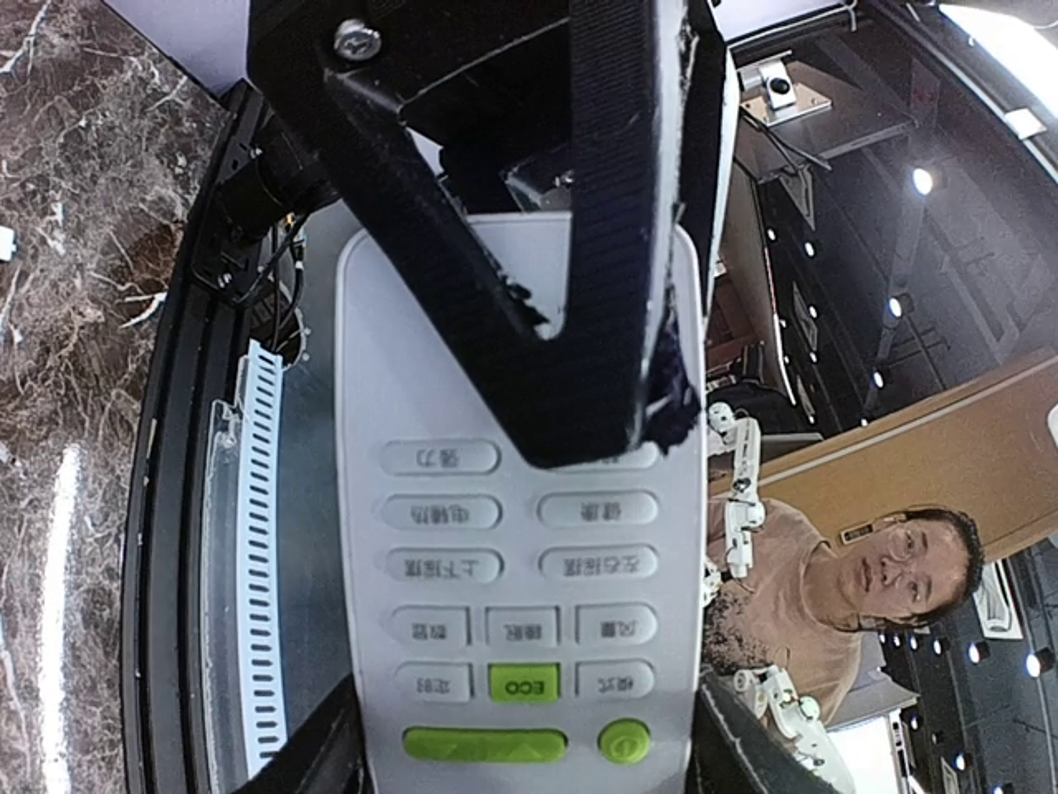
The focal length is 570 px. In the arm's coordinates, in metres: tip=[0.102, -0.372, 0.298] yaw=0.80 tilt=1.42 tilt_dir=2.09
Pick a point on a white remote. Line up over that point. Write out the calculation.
White remote: pixel (523, 599)
Where the gripper would land: (35, 709)
Error right in the image ~ -0.025 m (measured in the arm's xy plane; from this camera angle, the point appears right of the landing spot)
Error up in the image ~ 0.007 m
Image right, in the arm's axes = (cos(yaw), sin(yaw)) = (cos(0.80), sin(0.80)) = (0.697, 0.717)
Image up, in the arm's axes = (-sin(yaw), cos(yaw)) = (-0.717, 0.697)
Move = error right * image right + error up * image up = -0.025 * (0.697, 0.717) + 0.007 * (-0.717, 0.697) = (-0.022, -0.013) m
New position = tip + move = (0.102, -0.372) + (-0.022, -0.013) = (0.080, -0.385) m
Length of the move = sqrt((-0.022)**2 + (-0.013)**2) = 0.026 m
Already lined up (within 0.02 m)? 0.026 >= 0.02, so no
